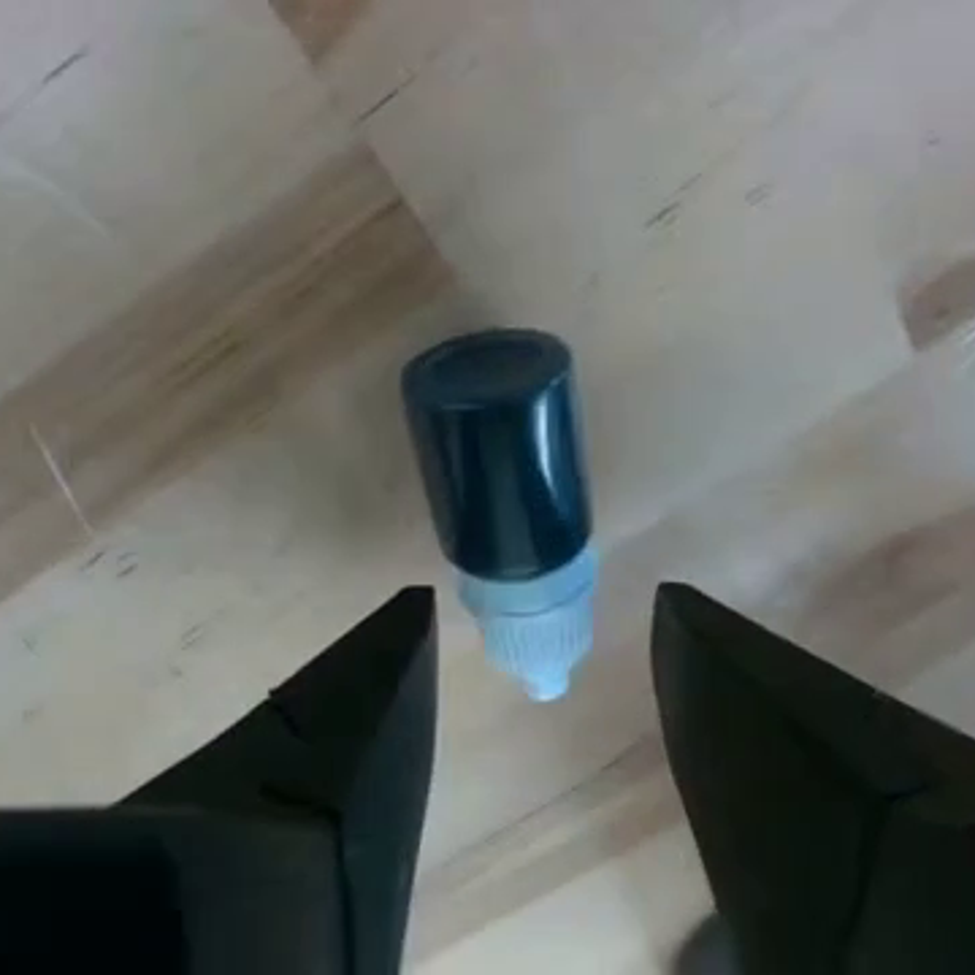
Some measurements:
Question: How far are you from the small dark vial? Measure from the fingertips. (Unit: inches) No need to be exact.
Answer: It's 1 inch.

